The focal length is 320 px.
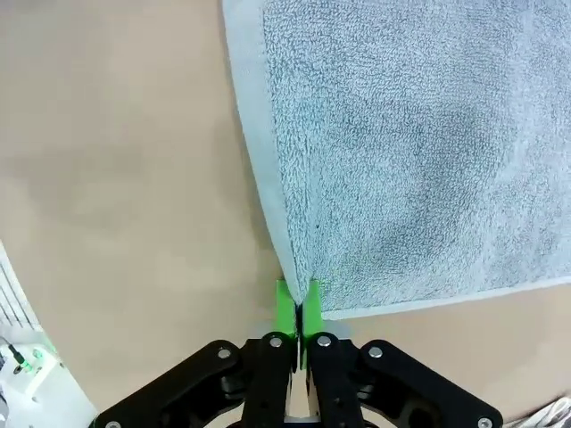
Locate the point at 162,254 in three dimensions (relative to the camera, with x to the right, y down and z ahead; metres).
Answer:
(-0.062, 0.017, 0.154)

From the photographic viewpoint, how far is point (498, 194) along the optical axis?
0.139 metres

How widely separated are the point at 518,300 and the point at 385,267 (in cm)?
11.2

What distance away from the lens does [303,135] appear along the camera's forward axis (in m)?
0.130

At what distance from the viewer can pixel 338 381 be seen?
0.085 metres

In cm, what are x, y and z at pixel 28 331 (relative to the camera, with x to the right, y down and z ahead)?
(-39.9, 17.0, 36.2)

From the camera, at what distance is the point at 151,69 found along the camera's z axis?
0.118 meters

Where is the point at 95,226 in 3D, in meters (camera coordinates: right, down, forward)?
(-0.099, 0.002, 0.148)

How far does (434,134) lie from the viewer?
0.421 ft

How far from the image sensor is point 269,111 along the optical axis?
126mm

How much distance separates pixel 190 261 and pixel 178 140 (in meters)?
0.060

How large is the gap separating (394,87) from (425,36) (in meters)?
0.028

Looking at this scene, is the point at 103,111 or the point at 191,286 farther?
the point at 191,286

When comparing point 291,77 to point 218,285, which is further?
point 218,285

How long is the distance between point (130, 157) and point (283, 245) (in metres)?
0.081

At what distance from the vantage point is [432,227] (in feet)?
0.466

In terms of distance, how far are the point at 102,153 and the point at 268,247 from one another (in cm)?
9.2

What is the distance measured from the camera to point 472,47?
0.112m

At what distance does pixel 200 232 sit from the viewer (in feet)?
0.490

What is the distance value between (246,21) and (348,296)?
13.2 cm
